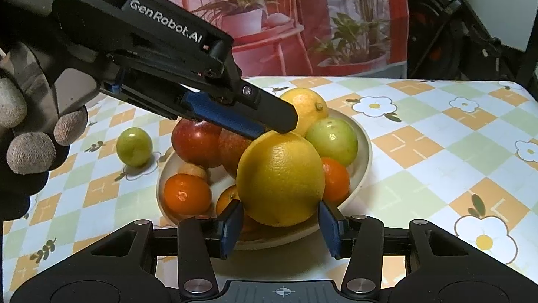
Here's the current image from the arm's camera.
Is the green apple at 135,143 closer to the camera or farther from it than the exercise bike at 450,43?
Closer
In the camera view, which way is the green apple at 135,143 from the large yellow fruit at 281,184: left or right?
Left
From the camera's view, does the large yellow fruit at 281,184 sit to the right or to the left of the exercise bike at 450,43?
Left
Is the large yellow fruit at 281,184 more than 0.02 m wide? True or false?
True
